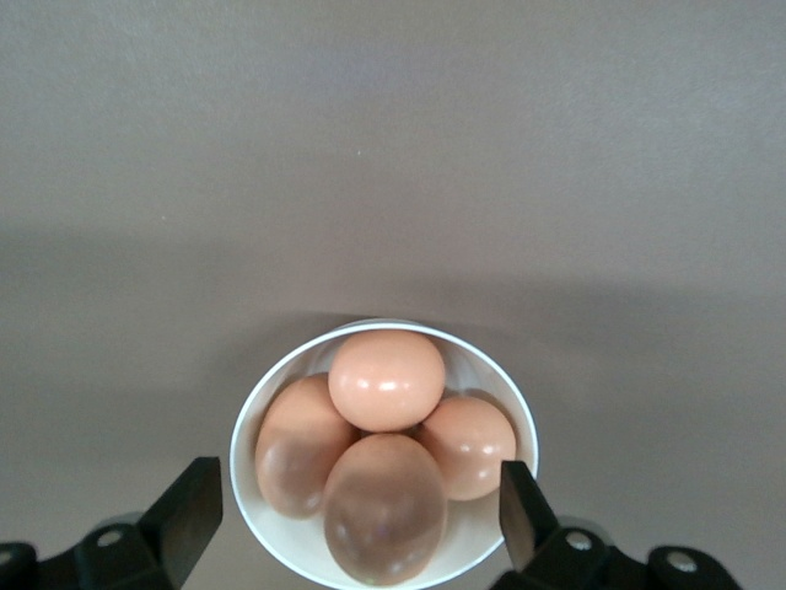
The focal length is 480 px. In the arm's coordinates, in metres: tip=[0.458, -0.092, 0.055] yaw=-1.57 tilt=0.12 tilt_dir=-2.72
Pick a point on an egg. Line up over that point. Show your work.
Egg: at (386, 503)
Going straight down, the gripper lands at: (364, 470)
Offset right in the picture ≈ 0.007 m
Offset up in the picture ≈ -0.007 m
Picture right, in the arm's axes = (cos(yaw), sin(yaw)) = (cos(-1.57), sin(-1.57)) = (0.001, -1.000)
Picture up, in the arm's axes = (-sin(yaw), cos(yaw)) = (1.000, 0.001)
Move = offset right × picture right + offset up × picture up = 0.007 × (0.001, -1.000) + (-0.007) × (1.000, 0.001) = (-0.007, -0.007) m
New position = tip + move = (0.458, -0.092) + (-0.007, -0.007) = (0.451, -0.099) m
Distance to move = √((-0.007)² + (-0.007)²) = 0.010 m
Lined up before the move (within 0.02 m)? 0.010 < 0.02, so yes
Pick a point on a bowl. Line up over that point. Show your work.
Bowl: at (296, 543)
Going straight down, the gripper lands at: (364, 470)
Offset right in the picture ≈ -0.029 m
Offset up in the picture ≈ -0.048 m
Picture right, in the arm's axes = (cos(yaw), sin(yaw)) = (cos(-1.57), sin(-1.57)) = (0.001, -1.000)
Picture up, in the arm's axes = (-sin(yaw), cos(yaw)) = (1.000, 0.001)
Move = offset right × picture right + offset up × picture up = -0.029 × (0.001, -1.000) + (-0.048) × (1.000, 0.001) = (-0.048, 0.029) m
New position = tip + move = (0.458, -0.092) + (-0.048, 0.029) = (0.410, -0.063) m
Distance to move = √((-0.048)² + 0.029²) = 0.056 m
Lined up before the move (within 0.02 m)? 0.056 ≥ 0.02, so no
